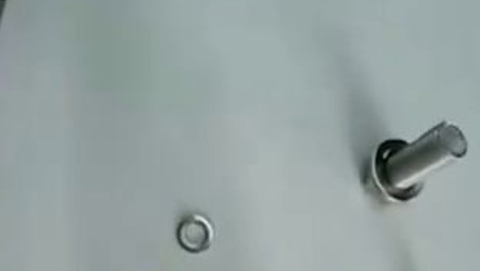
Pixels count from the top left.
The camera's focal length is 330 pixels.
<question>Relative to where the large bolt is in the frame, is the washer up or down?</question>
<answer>Down</answer>
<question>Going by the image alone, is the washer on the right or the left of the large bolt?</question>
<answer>Left</answer>
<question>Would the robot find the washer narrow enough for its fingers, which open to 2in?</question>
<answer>Yes</answer>
